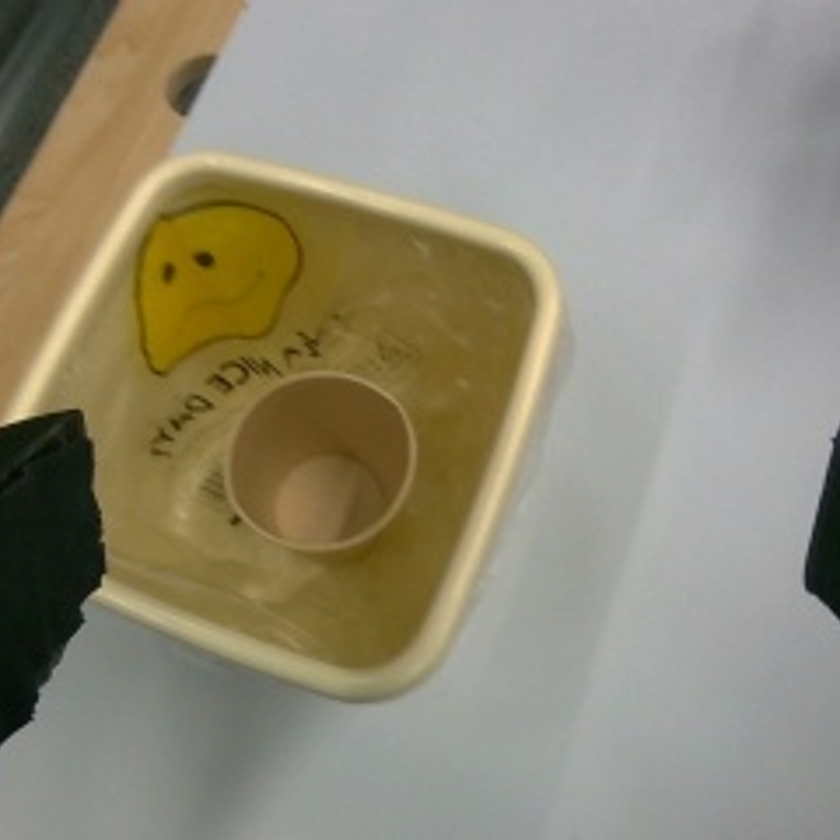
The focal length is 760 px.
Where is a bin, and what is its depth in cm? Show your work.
Location: (516, 316)
Edges: (188, 643), (355, 190)
Size in the image = √((355 - 188)² + (643 - 190)²) = 483 px
Physical size ≈ 15.7 cm
Distance from the camera = focal length × physical size / size in the image = 760 × 15.7 / 483 = 24.7 cm
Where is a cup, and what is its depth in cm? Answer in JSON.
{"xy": [320, 467], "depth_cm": 37.8}
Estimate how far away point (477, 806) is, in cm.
33.4
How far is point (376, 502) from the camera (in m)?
0.373
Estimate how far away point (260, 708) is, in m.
0.355
